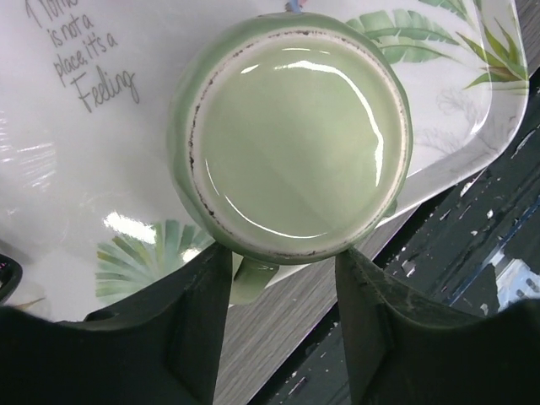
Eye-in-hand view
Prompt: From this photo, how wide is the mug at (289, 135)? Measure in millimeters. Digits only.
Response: 76

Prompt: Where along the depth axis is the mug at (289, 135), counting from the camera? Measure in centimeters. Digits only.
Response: 10.9

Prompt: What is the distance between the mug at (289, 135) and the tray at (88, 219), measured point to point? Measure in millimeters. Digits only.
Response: 132

